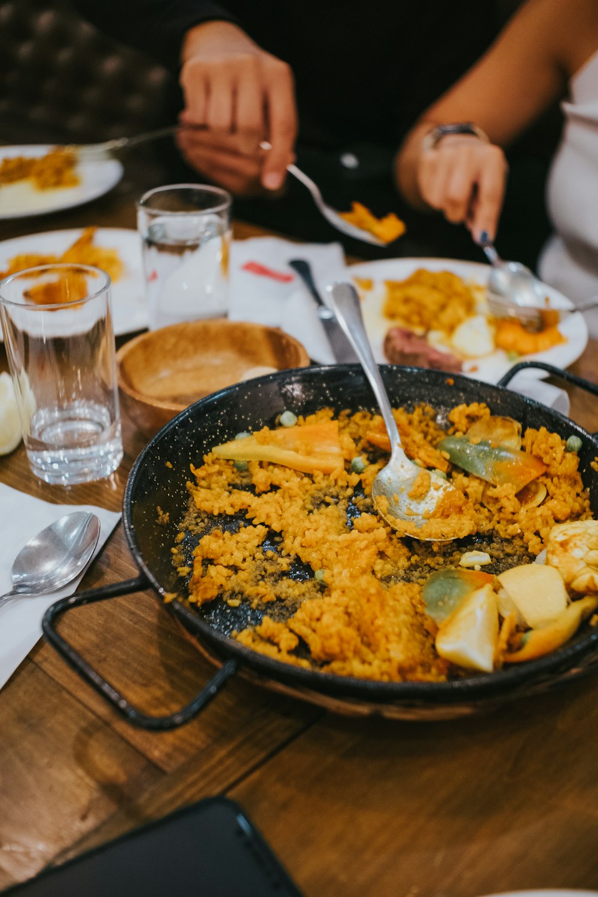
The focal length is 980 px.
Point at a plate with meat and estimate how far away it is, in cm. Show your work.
Pixel: (454, 319)
Endpoints: (359, 294), (582, 351)
Span in the image = √((582 - 359)² + (351 - 294)²) = 230 px
Physical span ≈ 22.2 cm
Distance from the camera = focal length × physical span / span in the image = 980 × 22.2 / 230 = 94.6 cm
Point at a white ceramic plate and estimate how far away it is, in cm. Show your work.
Pixel: (479, 276)
Endpoints: (348, 271), (583, 350)
Span in the image = √((583 - 348)² + (350 - 271)²) = 248 px
Physical span ≈ 24.2 cm
Distance from the camera = focal length × physical span / span in the image = 980 × 24.2 / 248 = 95.6 cm
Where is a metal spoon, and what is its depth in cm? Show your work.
Pixel: (398, 463)
Endpoints: (337, 283), (427, 540)
Span in the image = √((427 - 337)² + (540 - 283)²) = 272 px
Physical span ≈ 19.9 cm
Distance from the camera = focal length × physical span / span in the image = 980 × 19.9 / 272 = 71.7 cm
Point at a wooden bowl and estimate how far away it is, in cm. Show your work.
Pixel: (195, 365)
Endpoints: (120, 387), (290, 336)
Span in the image = √((290 - 120)² + (387 - 336)²) = 177 px
Physical span ≈ 15.1 cm
Distance from the camera = focal length × physical span / span in the image = 980 × 15.1 / 177 = 83.6 cm
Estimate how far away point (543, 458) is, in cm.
71.4
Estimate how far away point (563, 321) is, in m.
0.931
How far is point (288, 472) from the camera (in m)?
0.731
